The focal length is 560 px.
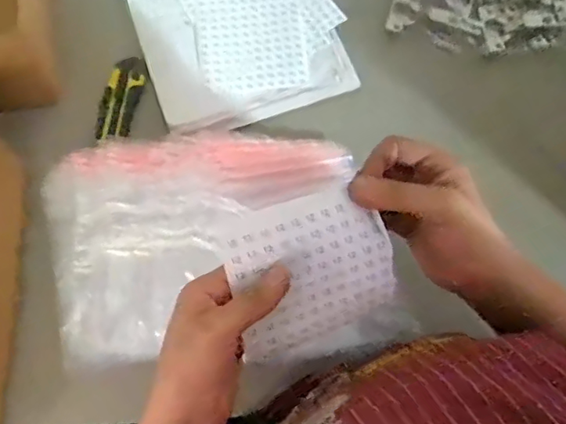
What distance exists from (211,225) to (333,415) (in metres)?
0.29

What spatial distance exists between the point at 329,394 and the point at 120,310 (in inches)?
10.55

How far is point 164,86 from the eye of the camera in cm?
64.3

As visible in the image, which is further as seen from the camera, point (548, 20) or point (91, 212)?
point (548, 20)

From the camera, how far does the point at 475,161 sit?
713 mm

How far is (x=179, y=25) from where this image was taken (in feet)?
2.17

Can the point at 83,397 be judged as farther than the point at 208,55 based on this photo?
No

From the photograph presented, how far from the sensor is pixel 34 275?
1.861 ft

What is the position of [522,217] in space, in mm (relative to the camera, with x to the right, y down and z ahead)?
(289, 6, 693)

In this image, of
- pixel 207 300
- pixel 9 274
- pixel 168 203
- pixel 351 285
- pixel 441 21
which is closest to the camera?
pixel 207 300

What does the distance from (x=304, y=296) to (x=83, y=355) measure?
27.6cm

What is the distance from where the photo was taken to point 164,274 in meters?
0.59

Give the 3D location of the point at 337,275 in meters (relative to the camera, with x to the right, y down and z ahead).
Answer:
(0.040, 0.047, 0.415)

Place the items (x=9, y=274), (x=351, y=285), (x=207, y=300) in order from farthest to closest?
(x=9, y=274), (x=351, y=285), (x=207, y=300)

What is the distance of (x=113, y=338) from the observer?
56.9 centimetres

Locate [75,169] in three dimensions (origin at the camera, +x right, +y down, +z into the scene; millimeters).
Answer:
(-221, -46, 584)

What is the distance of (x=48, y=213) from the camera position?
572 millimetres

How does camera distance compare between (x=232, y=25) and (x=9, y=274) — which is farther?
(x=232, y=25)

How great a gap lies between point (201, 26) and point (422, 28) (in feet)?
0.91

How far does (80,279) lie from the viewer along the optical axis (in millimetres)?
574

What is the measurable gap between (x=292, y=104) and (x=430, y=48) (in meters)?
0.20

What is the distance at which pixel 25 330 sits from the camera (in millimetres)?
558

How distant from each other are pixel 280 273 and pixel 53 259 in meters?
0.30
